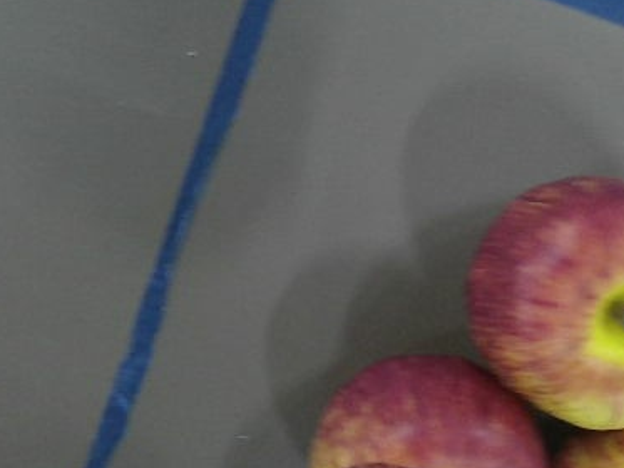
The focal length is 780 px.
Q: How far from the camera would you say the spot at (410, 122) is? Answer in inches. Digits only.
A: 10.3
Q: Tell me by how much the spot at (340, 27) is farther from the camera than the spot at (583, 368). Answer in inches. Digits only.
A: 2.0
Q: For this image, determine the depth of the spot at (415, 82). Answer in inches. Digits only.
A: 10.2
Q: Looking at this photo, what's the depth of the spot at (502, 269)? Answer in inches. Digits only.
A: 8.5
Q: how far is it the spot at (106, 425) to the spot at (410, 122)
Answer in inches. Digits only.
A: 5.9
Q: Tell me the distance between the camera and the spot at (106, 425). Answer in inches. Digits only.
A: 10.8
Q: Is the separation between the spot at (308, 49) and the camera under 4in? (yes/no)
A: no
